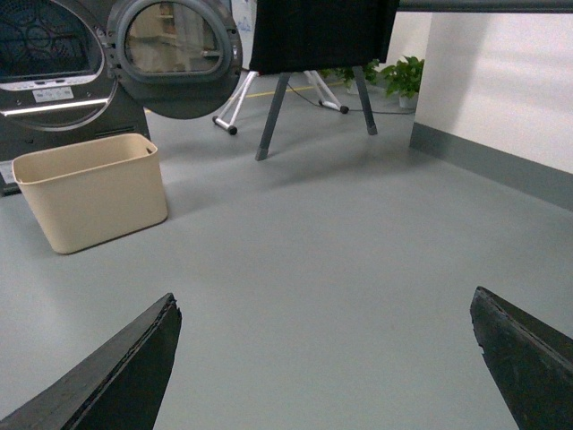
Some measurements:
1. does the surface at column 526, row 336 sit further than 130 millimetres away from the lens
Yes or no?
no
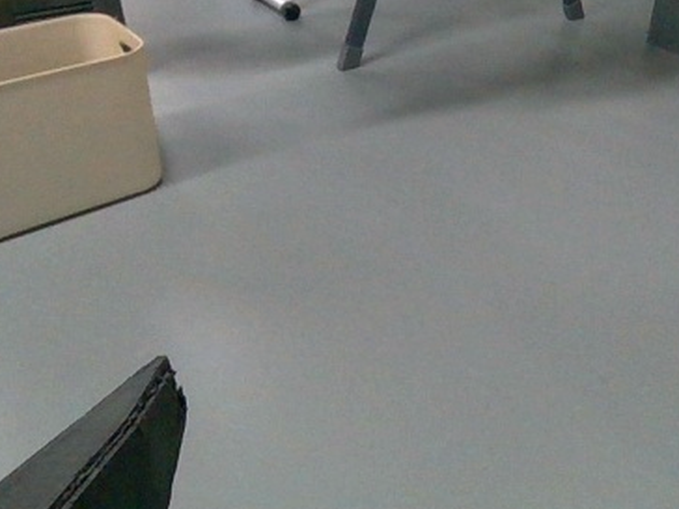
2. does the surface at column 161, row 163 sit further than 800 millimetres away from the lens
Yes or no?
yes
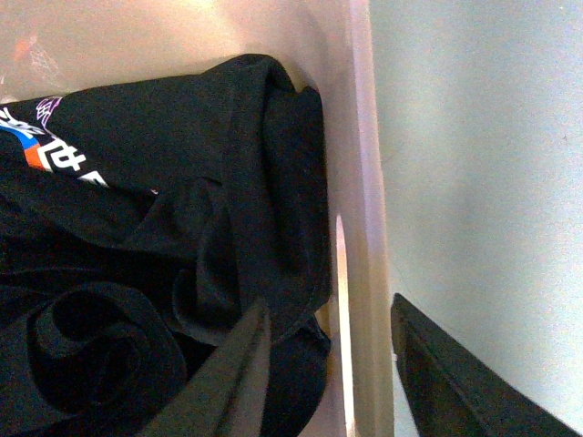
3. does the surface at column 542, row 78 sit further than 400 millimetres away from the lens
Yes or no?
no
